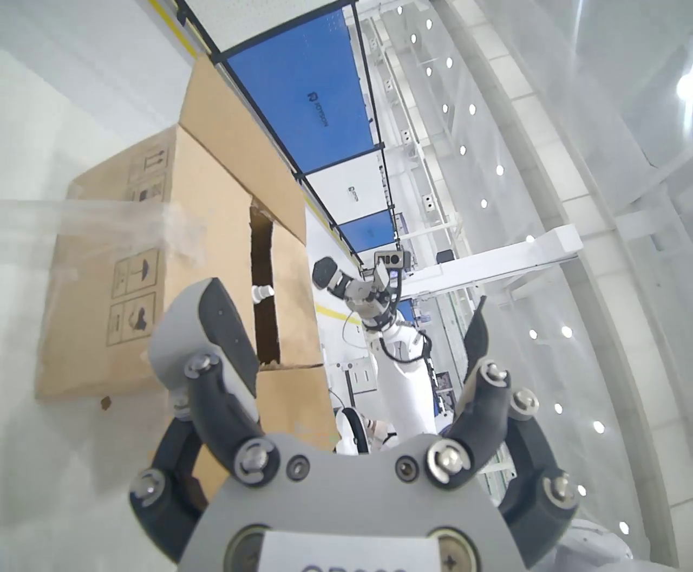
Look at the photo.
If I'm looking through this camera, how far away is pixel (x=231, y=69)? 199.8 cm.
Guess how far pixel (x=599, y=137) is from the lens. 353.7 cm.
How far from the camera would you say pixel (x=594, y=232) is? 396.6 cm.
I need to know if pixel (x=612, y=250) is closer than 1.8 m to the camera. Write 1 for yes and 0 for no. 0
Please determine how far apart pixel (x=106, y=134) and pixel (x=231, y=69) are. 237.0 cm.
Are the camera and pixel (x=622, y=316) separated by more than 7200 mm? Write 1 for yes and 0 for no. 0
